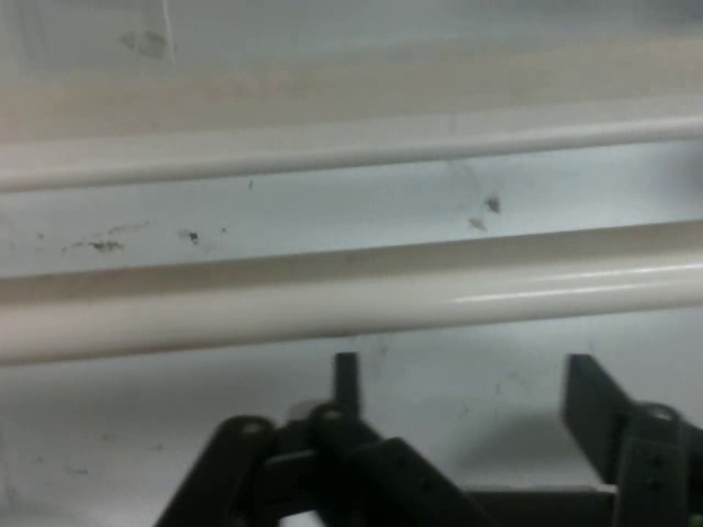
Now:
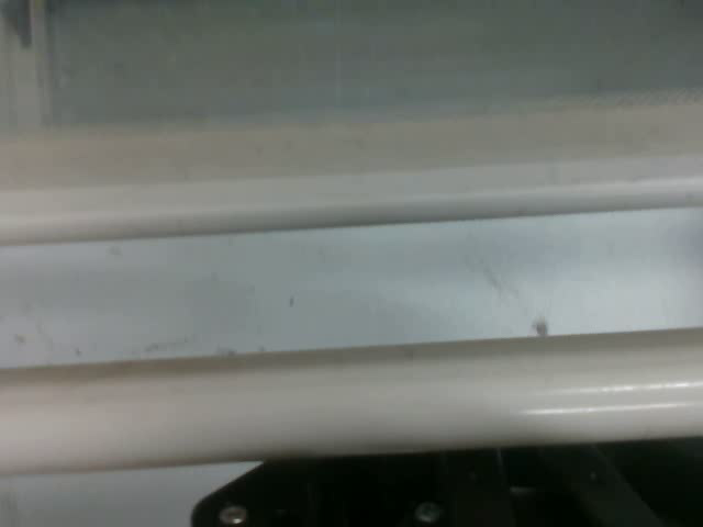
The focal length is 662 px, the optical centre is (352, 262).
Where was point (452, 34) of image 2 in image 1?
out of view
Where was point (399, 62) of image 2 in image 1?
out of view
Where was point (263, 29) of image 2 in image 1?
out of view
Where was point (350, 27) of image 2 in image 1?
out of view
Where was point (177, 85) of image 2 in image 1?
out of view
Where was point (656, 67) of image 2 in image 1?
out of view
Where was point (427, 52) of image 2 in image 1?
out of view
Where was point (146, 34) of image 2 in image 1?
out of view
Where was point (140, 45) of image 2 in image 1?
out of view
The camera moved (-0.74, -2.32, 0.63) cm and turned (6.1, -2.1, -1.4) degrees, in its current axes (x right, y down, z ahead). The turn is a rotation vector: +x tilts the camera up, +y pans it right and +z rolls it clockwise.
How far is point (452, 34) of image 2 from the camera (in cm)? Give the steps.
In image 1: out of view, so can't triangulate
Depth ≈ 34.1 cm
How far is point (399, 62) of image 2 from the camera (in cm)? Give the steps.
In image 1: out of view, so can't triangulate
Depth ≈ 33.6 cm
